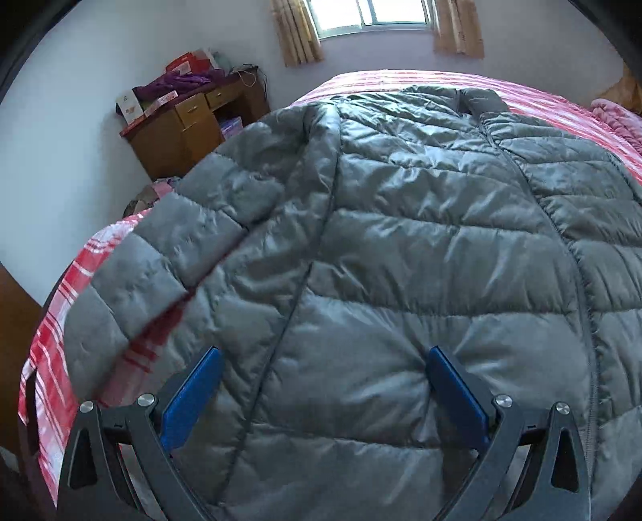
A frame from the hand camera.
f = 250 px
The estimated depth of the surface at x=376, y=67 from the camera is 1427 mm.
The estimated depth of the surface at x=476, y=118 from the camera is 258 mm.
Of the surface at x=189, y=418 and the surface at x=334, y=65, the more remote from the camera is the surface at x=334, y=65.
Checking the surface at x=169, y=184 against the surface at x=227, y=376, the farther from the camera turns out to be the surface at x=169, y=184.
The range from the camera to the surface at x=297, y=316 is 123 mm.
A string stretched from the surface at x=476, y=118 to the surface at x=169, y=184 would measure 1641 mm.
